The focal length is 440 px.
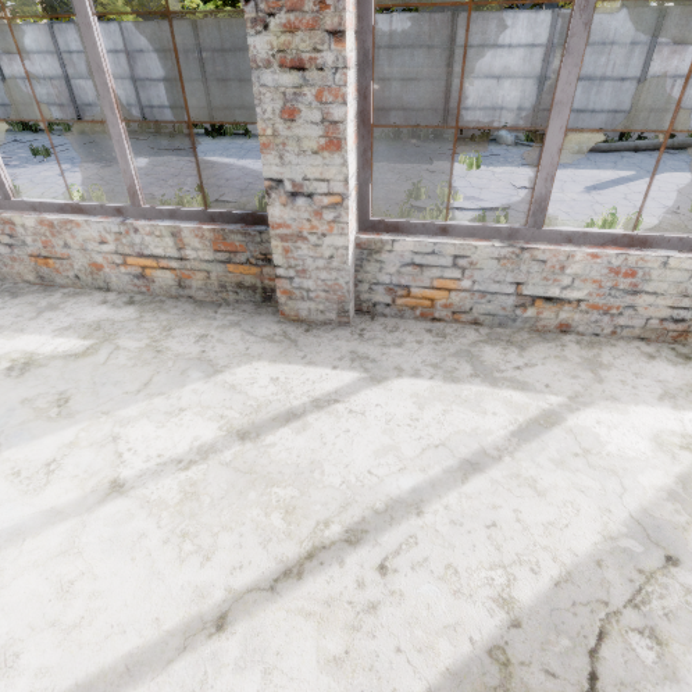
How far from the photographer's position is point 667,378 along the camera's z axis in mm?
3040

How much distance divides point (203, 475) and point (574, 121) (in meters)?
17.4

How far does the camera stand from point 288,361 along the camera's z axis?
3.26 meters

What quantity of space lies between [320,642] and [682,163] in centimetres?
1568

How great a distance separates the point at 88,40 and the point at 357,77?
194cm

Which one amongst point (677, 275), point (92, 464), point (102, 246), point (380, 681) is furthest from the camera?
point (102, 246)

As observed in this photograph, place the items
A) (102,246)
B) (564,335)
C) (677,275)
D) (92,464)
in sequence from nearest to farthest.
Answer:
1. (92,464)
2. (677,275)
3. (564,335)
4. (102,246)

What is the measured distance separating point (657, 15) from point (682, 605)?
1756 cm

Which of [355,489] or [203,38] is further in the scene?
[203,38]

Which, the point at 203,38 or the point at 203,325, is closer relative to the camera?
the point at 203,325

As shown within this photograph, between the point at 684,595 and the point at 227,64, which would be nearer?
the point at 684,595

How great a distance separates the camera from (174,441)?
265cm

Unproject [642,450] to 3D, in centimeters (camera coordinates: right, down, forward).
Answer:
(168, 59, 254)

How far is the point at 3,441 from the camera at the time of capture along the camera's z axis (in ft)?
8.79

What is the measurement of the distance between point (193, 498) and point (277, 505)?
440 millimetres

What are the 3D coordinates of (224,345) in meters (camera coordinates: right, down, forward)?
(-0.94, -0.01, 3.44)

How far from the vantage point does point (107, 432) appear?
2.72m

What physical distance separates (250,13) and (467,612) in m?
3.25

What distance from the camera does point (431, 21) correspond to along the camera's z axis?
14154 millimetres

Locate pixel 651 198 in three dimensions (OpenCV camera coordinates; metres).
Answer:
(6.90, -3.36, 9.93)

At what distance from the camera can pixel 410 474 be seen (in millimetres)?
2433

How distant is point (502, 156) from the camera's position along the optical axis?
1318cm

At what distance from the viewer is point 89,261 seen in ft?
13.2
